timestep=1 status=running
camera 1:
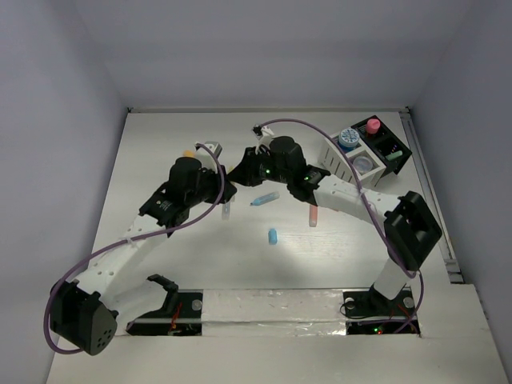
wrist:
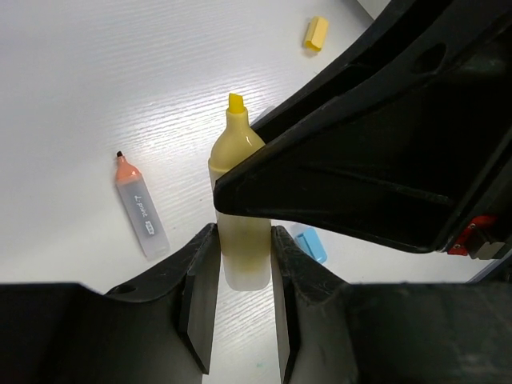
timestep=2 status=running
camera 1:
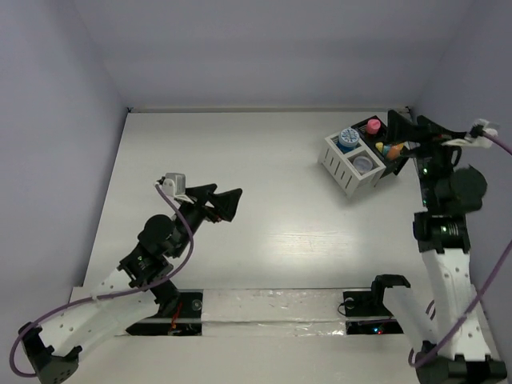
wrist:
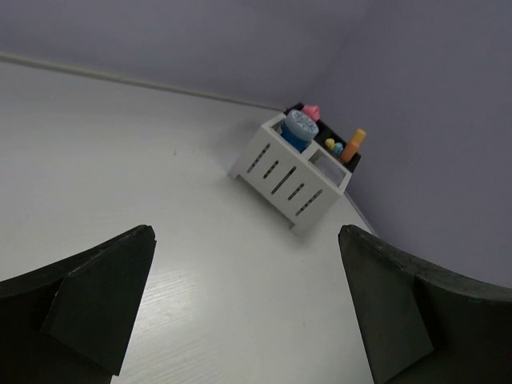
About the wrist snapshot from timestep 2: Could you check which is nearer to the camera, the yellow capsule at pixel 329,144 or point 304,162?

Point 304,162

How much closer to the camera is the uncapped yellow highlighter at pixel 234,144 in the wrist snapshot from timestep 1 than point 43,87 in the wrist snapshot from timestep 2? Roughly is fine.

0.40 m

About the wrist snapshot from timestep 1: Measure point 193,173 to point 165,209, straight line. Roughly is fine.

About 0.05 m

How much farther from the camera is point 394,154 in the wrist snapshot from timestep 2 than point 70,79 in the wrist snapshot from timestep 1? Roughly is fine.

0.52 m

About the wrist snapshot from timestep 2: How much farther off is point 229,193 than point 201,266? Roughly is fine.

About 0.13 m

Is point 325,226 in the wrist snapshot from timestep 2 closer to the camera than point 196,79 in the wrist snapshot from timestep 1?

Nope

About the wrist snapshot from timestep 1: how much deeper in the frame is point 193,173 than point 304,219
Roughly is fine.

About 0.20 m

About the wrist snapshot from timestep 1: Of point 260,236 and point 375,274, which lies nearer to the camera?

Point 260,236

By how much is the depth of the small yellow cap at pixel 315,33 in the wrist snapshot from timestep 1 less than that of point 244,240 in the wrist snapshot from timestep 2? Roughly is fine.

0.16 m

